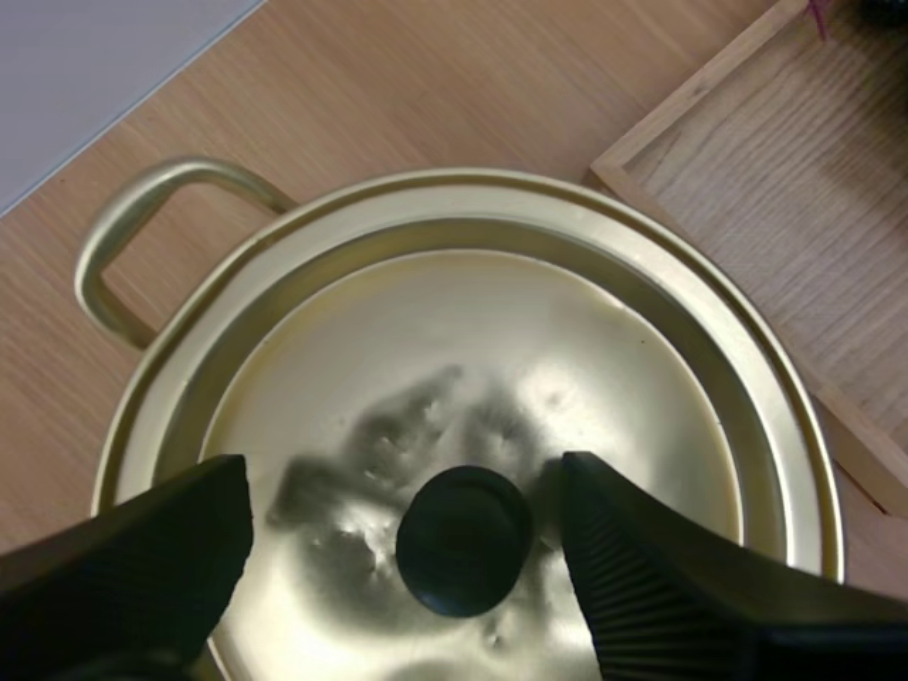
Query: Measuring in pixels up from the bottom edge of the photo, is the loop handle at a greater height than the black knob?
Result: yes
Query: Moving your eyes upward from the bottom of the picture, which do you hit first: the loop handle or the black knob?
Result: the black knob
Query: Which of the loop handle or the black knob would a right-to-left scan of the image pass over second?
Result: the loop handle
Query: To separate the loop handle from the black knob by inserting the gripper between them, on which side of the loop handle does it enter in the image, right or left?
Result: right
